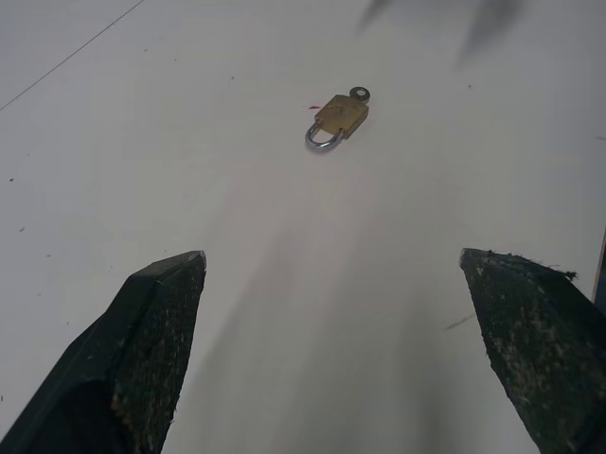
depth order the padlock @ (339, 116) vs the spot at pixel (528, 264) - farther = The padlock @ (339, 116)
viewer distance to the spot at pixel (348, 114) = 22 cm
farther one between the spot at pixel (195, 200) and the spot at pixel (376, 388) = The spot at pixel (195, 200)
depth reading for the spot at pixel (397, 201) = 19 cm
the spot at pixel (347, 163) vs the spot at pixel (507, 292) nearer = The spot at pixel (507, 292)
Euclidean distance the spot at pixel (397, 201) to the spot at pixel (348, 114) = 6 cm
